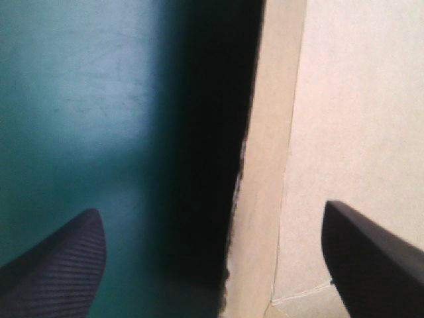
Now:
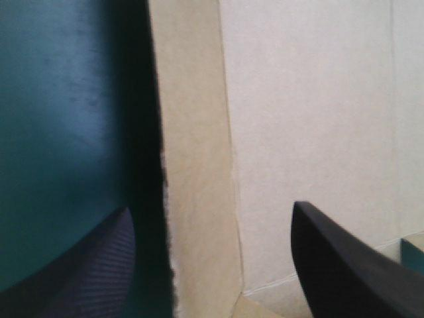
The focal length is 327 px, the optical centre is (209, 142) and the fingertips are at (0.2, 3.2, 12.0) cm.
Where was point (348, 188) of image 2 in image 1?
[382, 204]
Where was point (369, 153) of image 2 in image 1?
[406, 171]
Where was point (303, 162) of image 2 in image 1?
[348, 172]
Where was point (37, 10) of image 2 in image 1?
out of view
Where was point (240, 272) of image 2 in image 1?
[273, 280]
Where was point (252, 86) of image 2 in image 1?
[319, 87]
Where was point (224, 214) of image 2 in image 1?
[272, 217]
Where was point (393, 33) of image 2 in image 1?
out of view
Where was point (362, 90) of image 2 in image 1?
[412, 107]
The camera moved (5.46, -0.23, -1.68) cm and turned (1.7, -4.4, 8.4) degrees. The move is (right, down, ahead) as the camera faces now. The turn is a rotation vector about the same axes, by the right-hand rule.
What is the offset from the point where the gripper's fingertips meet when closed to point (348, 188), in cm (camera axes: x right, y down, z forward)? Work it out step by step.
Same point in image 1: (382, 204)
Lens distortion: small
With the camera's turn undone = (382, 204) rotated by (-1.7, 4.4, -8.4) degrees = (425, 188)
Shift in x = 425 - 348 = 77 px
Pixels from centre = 425 - 209 = 216 px
Depth = (focal length × move right - pixels from centre × move ahead) / shift = (327 × 5.46 - 216 × (-1.68)) / 77 = (1785.42 - (-362.88)) / 77 = 2148.3 / 77 = 27.9 cm
Right of the camera ≈ 11.7 cm
Down from the camera ≈ 3.9 cm
From the fingertips = (right, down, depth) - fingertips = (11.7, 3.9, 27.9) - (0.2, 3.2, 12.0) = (11.5, 0.7, 15.9) cm
Is that point where the fingertips would close? no
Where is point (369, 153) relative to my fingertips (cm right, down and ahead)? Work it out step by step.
Same point in image 1: (406, 171)
Lens distortion: small
With the camera's turn undone = (406, 171) rotated by (-1.7, 4.4, -8.4) degrees = (445, 150)
Shift in x = 445 - 369 = 76 px
Pixels from centre = 445 - 209 = 236 px
Depth = (focal length × move right - pixels from centre × move ahead) / shift = (327 × 5.46 - 236 × (-1.68)) / 76 = (1785.42 - (-396.48)) / 76 = 2181.9 / 76 = 28.7 cm
Right of the camera ≈ 13.9 cm
Down from the camera ≈ 0.9 cm
From the fingertips = (right, down, depth) - fingertips = (13.9, 0.9, 28.7) - (0.2, 3.2, 12.0) = (13.7, -2.3, 16.7) cm
Is that point where the fingertips would close? no
